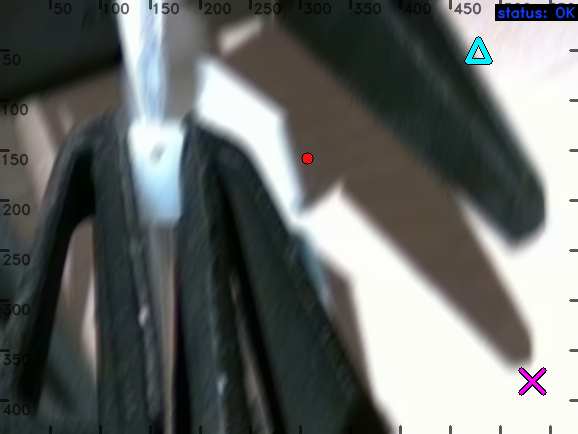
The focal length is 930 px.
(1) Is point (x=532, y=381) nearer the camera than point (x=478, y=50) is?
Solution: Yes.
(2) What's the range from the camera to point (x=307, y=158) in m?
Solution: 0.330
